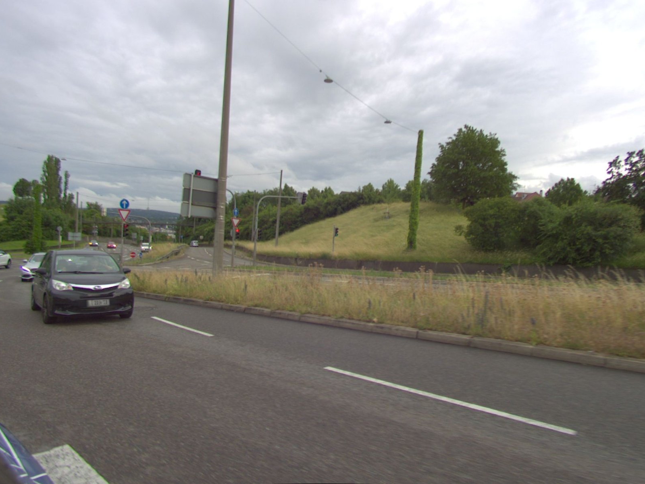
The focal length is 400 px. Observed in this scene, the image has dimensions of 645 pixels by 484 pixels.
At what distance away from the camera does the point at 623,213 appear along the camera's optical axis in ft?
78.9

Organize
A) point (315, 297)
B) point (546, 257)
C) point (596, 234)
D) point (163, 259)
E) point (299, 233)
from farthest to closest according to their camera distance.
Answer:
1. point (299, 233)
2. point (163, 259)
3. point (546, 257)
4. point (596, 234)
5. point (315, 297)

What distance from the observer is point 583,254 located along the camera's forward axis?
81.4ft

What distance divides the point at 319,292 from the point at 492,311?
485cm

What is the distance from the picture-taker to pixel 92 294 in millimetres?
9244

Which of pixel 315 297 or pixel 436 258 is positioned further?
pixel 436 258

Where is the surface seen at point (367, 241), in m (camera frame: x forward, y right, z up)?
(42.16, 4.72, 0.07)

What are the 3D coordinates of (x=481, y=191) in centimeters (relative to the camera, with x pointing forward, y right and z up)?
(4361, 1727, 533)

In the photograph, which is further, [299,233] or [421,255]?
[299,233]

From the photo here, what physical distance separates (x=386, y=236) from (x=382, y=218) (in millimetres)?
9847

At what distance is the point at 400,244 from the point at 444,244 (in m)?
4.24

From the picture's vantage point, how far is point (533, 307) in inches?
365

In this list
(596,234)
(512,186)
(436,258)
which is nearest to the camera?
(596,234)

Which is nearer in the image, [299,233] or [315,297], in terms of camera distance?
[315,297]

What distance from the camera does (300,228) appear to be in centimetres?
7132

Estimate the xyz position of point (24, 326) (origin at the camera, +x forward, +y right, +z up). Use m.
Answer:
(8.32, -6.12, -1.69)

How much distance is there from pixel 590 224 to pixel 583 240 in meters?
1.08

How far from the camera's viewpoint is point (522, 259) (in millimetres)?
27489

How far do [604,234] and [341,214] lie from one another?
155 ft

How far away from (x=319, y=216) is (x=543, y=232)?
146 ft

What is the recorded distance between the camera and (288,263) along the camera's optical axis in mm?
44263

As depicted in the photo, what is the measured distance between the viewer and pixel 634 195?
162ft

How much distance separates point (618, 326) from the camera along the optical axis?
256 inches
